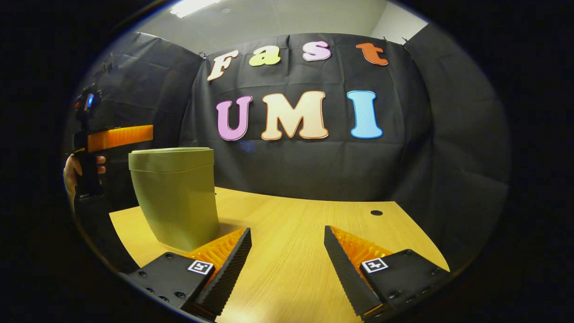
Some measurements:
* **less depth (point [250, 97] vs point [387, 263]):** point [387, 263]
* **measured depth of point [248, 76]:** 82.9 cm
* **point [175, 122] / point [248, 76] distance:** 62.7 cm
* **which farther point [279, 233] or point [175, 122]:** point [175, 122]
* **range to point [311, 181]:** 75.7 cm
* **point [297, 172] depth:** 77.6 cm
